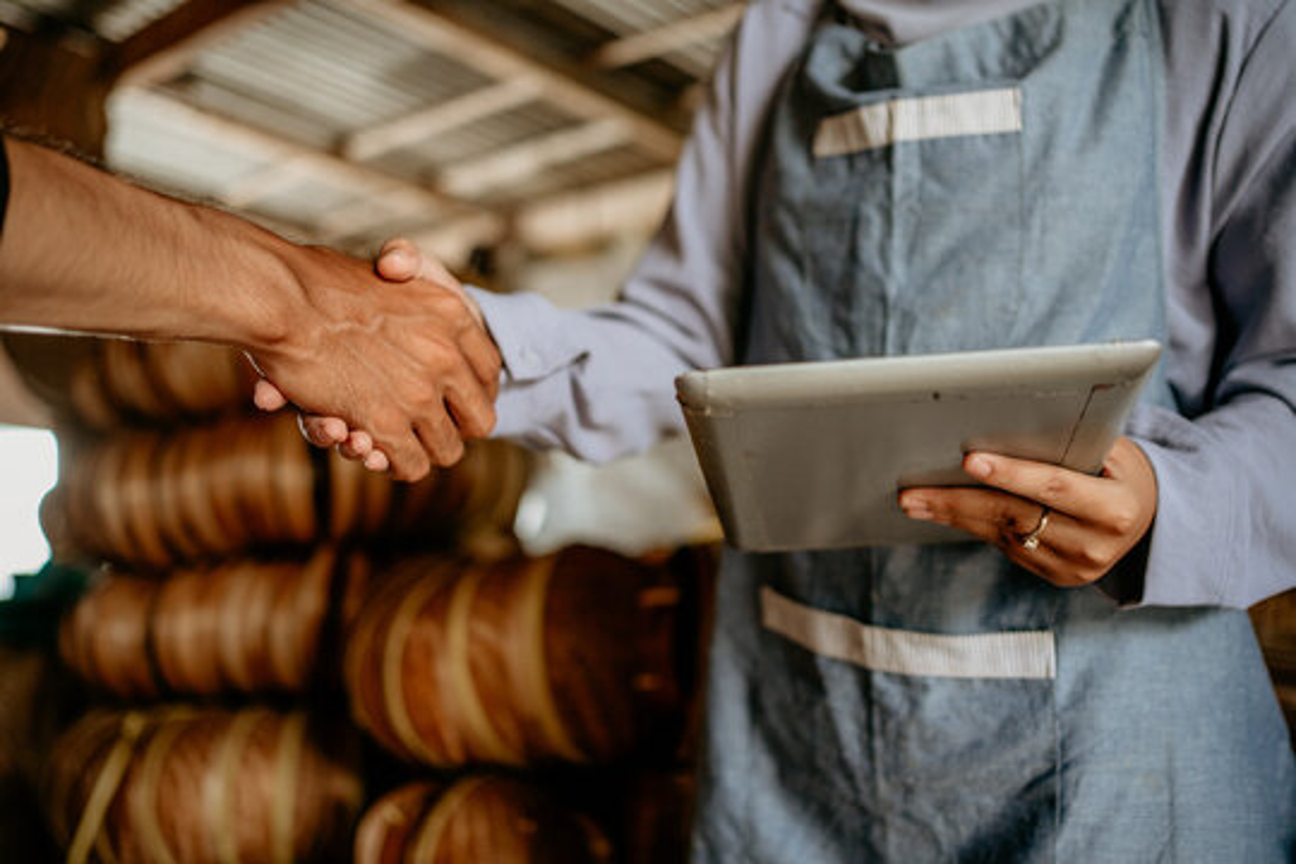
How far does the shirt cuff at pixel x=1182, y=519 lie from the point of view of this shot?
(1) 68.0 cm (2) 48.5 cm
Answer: 1
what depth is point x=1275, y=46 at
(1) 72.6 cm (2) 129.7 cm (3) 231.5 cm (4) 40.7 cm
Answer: 1
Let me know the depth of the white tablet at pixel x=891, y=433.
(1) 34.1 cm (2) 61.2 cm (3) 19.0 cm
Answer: 2
